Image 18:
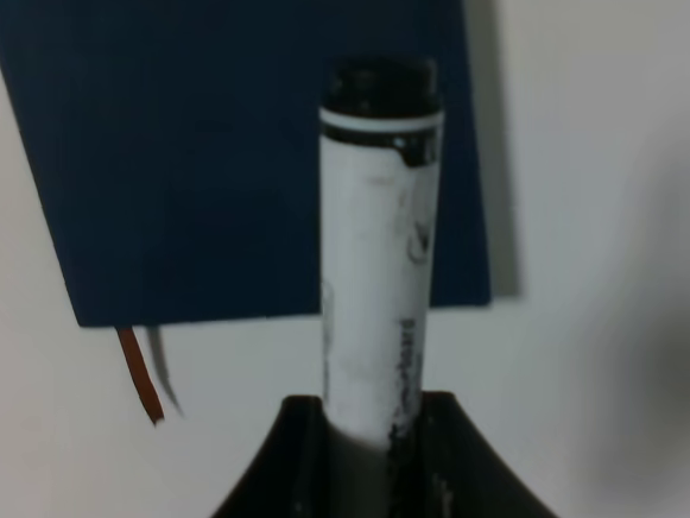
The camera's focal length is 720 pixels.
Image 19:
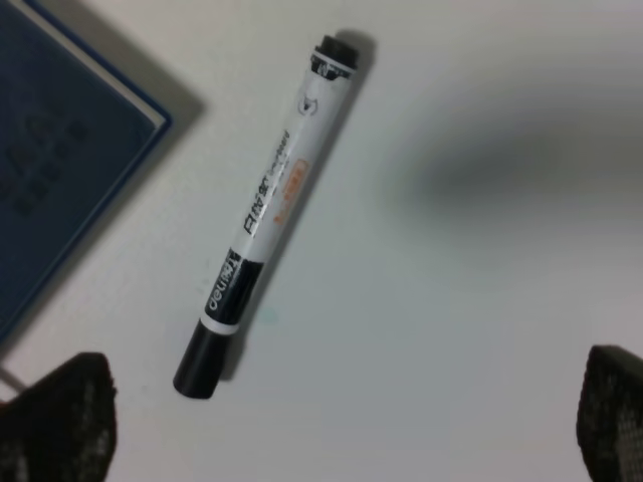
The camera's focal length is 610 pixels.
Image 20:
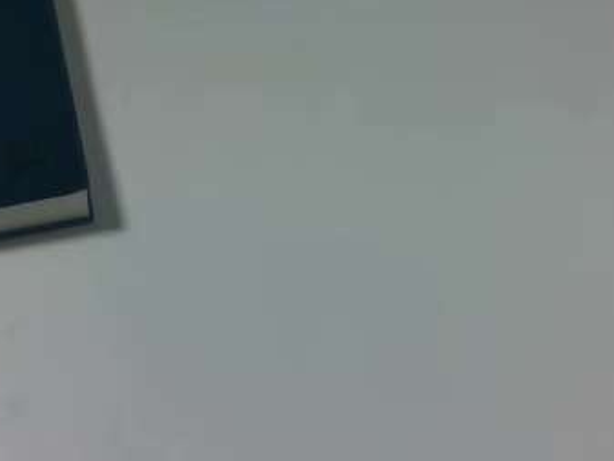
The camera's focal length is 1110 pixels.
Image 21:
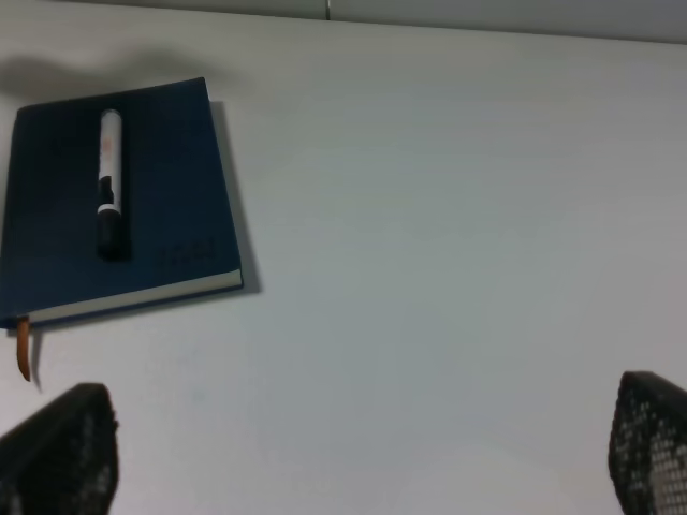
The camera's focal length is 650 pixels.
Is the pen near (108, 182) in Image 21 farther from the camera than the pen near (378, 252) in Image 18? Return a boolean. True
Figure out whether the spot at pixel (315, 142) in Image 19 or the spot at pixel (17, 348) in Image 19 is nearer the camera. The spot at pixel (315, 142) in Image 19.
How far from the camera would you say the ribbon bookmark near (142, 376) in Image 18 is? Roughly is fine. 29 centimeters.
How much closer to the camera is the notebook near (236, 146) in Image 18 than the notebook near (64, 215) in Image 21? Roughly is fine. 23 centimeters.
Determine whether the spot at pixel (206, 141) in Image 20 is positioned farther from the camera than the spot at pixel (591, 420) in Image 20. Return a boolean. True
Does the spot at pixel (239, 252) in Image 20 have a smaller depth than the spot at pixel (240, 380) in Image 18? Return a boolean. False
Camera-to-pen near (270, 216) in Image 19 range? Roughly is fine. 21 centimeters.
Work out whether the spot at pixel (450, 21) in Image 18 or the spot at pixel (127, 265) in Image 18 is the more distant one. The spot at pixel (127, 265) in Image 18.
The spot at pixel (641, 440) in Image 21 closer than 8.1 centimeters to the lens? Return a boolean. False
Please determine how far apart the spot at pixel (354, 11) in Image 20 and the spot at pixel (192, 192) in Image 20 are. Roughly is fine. 13 centimeters.
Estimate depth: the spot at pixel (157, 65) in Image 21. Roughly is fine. 59 centimeters.
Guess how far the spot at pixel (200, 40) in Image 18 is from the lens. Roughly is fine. 23 centimeters.
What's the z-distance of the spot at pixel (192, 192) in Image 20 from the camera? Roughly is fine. 46 centimeters.
